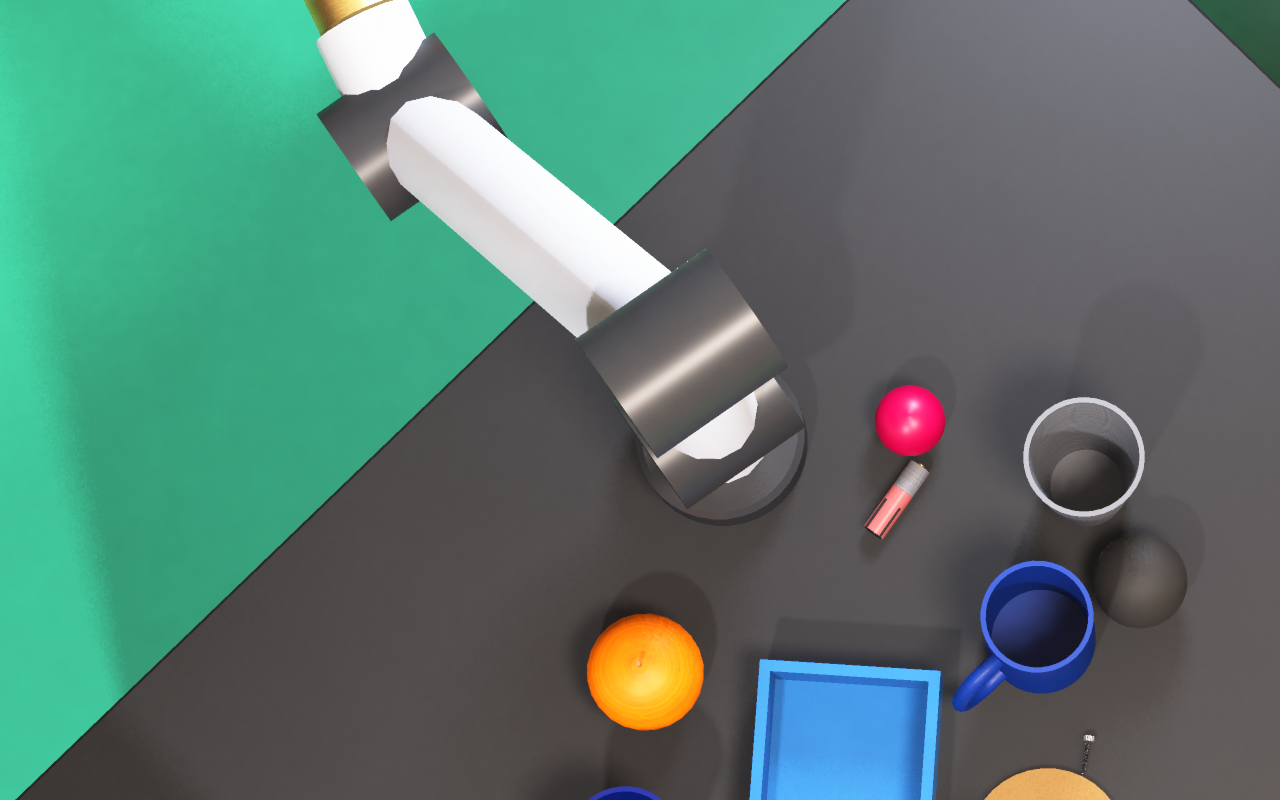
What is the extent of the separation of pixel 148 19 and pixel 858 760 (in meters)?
1.283

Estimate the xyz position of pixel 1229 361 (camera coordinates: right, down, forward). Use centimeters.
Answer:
(35.8, -2.3, 298.4)

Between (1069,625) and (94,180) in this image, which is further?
(94,180)

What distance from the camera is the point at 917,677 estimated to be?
2.925 metres

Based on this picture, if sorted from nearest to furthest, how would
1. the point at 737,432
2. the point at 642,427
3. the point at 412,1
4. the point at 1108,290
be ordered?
the point at 642,427 → the point at 737,432 → the point at 1108,290 → the point at 412,1

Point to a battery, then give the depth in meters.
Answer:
[896,499], 2.976 meters

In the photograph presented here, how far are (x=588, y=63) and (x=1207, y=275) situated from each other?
1058mm

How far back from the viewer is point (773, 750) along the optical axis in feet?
9.741

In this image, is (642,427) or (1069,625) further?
(1069,625)

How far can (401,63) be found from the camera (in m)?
2.889

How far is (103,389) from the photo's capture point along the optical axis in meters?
3.955

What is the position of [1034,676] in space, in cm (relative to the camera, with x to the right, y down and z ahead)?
(23.1, 16.2, 287.4)

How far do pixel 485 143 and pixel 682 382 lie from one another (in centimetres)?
28.9

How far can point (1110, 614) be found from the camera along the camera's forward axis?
293.0 centimetres

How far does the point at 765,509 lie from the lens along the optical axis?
2978mm

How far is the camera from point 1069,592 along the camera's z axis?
2.935 metres

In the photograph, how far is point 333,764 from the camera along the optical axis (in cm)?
299.8

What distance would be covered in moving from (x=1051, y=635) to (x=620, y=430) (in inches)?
11.52
